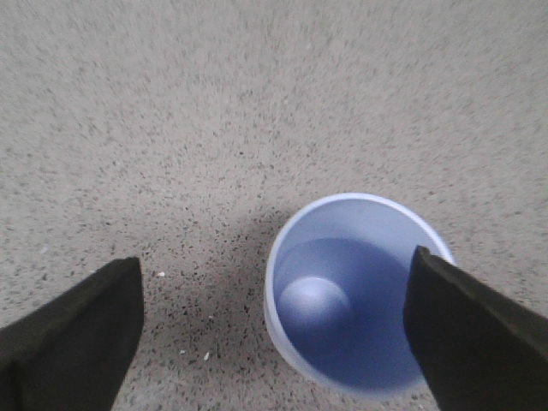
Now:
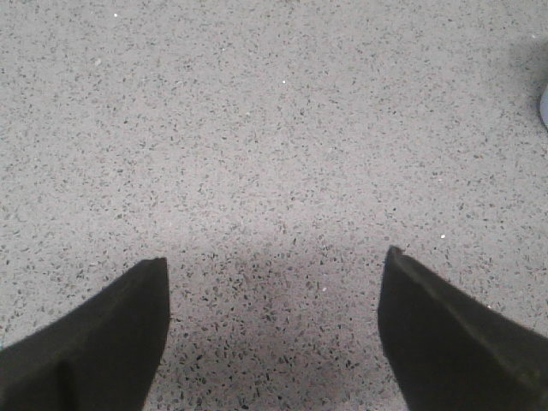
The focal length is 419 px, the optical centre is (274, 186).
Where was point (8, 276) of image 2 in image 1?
out of view
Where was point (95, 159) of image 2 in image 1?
hidden
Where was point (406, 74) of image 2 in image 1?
hidden
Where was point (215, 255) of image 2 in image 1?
out of view
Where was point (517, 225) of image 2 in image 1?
out of view
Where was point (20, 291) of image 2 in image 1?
out of view
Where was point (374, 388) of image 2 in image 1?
out of view
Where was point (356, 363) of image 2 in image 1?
out of view
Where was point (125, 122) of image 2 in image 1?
hidden
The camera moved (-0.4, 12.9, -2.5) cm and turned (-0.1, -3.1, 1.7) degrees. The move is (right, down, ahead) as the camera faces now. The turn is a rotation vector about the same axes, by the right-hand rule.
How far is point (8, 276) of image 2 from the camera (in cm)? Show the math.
Match in image 1: out of view, so can't triangulate
Depth by eye ≈ 23.0 cm
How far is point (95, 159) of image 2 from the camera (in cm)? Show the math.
Match in image 1: hidden, so can't triangulate
Depth by eye ≈ 26.2 cm
